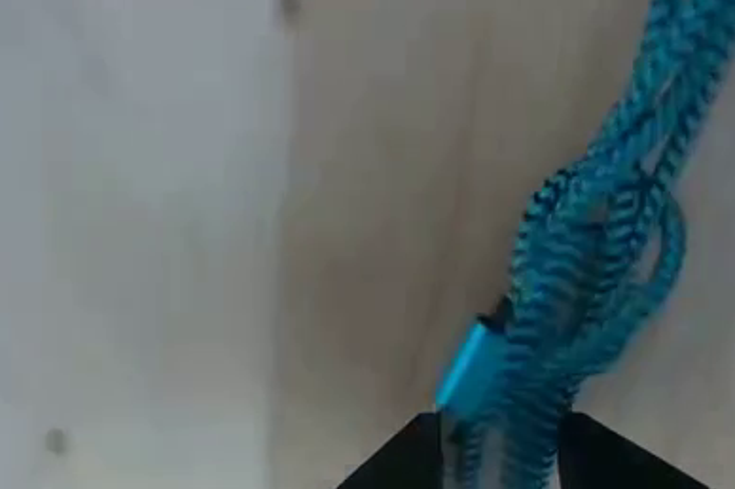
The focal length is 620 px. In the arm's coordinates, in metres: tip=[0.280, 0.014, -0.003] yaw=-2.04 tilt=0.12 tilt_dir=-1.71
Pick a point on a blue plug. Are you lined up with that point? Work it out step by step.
Blue plug: pixel (474, 366)
Where the gripper would land: (497, 432)
Offset right in the picture ≈ -0.005 m
Offset up in the picture ≈ 0.013 m
Picture right, in the arm's axes = (cos(yaw), sin(yaw)) = (cos(-2.04), sin(-2.04)) = (-0.452, -0.892)
Picture up, in the arm's axes = (-sin(yaw), cos(yaw)) = (0.892, -0.452)
Move = offset right × picture right + offset up × picture up = -0.005 × (-0.452, -0.892) + 0.013 × (0.892, -0.452) = (0.014, -0.001) m
New position = tip + move = (0.280, 0.014) + (0.014, -0.001) = (0.294, 0.013) m
Length of the move = √(0.014² + (-0.001)²) = 0.014 m
Lined up (within 0.02 m)? 0.014 < 0.02, so yes
